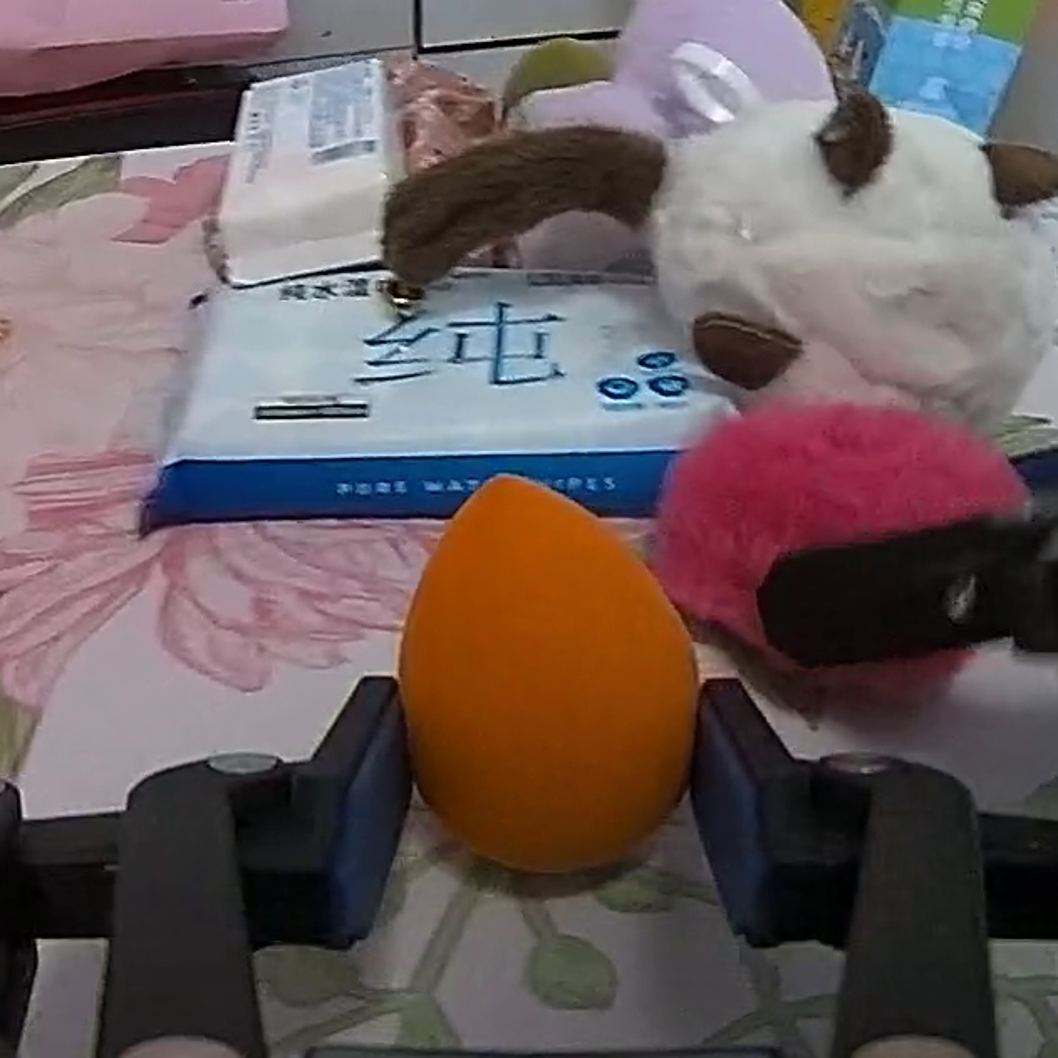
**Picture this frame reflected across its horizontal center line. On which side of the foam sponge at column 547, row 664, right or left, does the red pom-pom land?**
right

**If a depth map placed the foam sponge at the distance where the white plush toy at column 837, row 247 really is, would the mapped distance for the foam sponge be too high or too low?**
too high

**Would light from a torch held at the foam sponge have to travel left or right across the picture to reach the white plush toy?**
right

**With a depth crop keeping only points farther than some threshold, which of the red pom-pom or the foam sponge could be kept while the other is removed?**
the red pom-pom

